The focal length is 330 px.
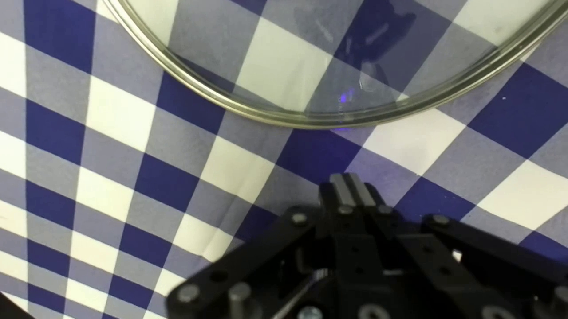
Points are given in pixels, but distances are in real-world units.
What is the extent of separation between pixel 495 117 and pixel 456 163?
0.034m

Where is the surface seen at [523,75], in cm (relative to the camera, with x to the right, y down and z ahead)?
(12.4, -4.4, 16.8)

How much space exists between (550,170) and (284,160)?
6.27 inches

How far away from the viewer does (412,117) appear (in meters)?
0.189

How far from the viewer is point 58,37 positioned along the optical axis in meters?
0.198

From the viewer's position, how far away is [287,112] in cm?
19.9

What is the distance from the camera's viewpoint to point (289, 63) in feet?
0.601

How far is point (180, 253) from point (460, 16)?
0.876 ft

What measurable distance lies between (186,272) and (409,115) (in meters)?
0.237

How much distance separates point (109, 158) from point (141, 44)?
99 millimetres

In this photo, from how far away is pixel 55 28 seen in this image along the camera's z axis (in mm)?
195

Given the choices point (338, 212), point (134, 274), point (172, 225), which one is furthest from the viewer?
point (134, 274)

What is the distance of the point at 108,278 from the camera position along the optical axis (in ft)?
1.067

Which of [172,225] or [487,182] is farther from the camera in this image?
[172,225]

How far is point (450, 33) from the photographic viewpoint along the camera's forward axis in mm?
163

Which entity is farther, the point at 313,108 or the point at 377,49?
the point at 313,108

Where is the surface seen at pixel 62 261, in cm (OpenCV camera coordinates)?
(-21.9, 10.1, 32.3)

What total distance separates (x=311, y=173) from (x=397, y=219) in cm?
10.0

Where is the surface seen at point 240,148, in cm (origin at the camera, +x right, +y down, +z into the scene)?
(-2.9, -0.8, 22.0)

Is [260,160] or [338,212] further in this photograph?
[260,160]

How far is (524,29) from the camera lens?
15.7cm

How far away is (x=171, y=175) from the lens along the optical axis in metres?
0.242

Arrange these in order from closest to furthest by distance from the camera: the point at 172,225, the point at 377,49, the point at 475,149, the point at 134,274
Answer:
the point at 377,49
the point at 475,149
the point at 172,225
the point at 134,274
